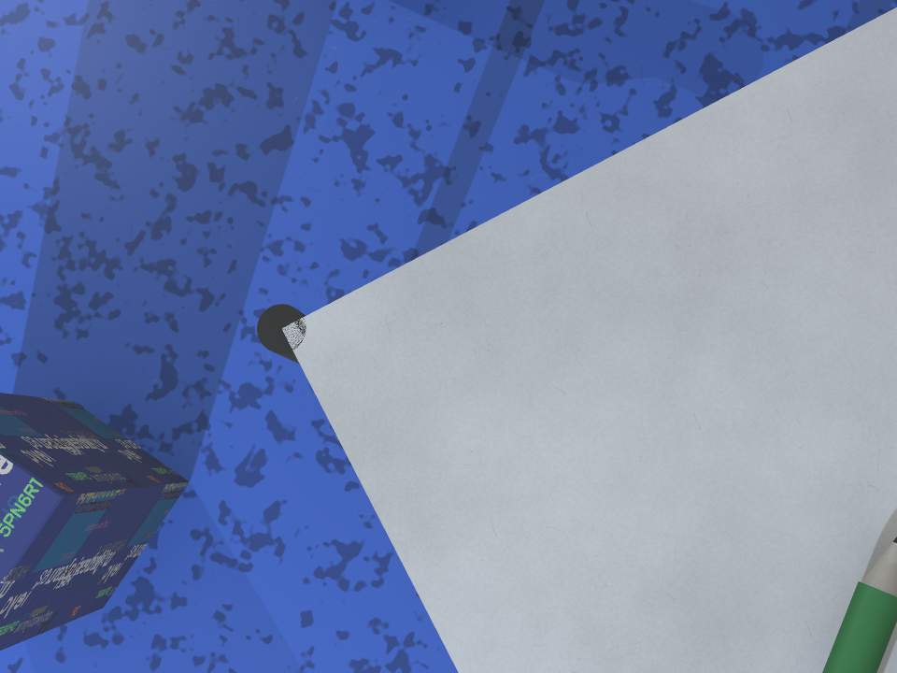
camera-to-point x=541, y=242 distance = 36.4 centimeters
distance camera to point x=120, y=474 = 57.9 centimeters
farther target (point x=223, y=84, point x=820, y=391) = Point x=223, y=84
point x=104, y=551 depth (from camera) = 59.3 centimeters
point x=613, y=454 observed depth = 35.9 centimeters
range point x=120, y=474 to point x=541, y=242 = 27.9 centimeters
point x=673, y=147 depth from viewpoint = 36.5 centimeters
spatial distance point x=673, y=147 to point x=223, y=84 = 37.6 centimeters
